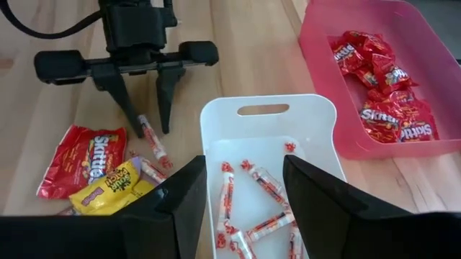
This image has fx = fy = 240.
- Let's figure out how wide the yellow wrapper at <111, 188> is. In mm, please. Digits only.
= 28
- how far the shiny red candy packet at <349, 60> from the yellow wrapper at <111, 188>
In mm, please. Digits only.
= 374
